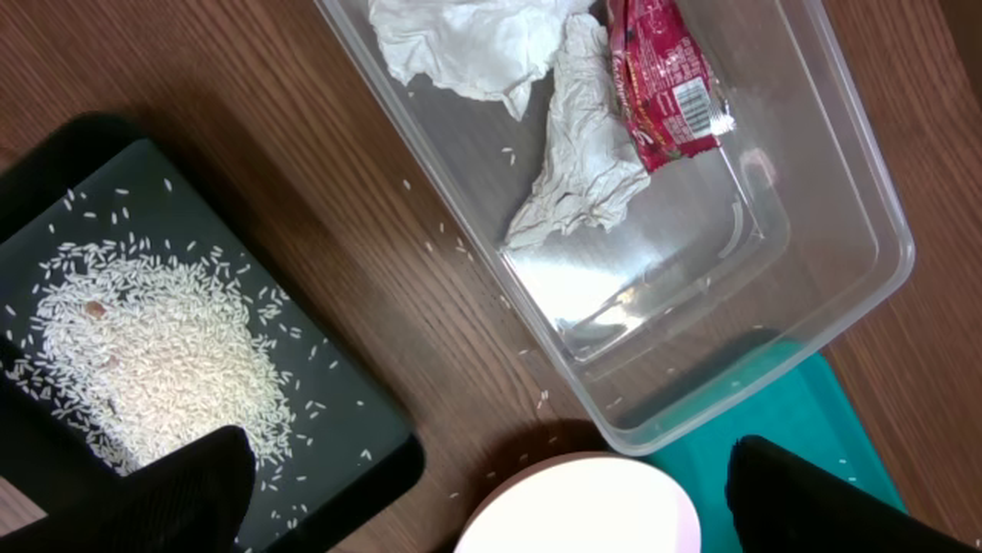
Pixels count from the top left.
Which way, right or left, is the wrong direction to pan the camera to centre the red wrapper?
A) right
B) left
B
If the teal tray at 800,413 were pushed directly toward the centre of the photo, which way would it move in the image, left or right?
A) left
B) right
A
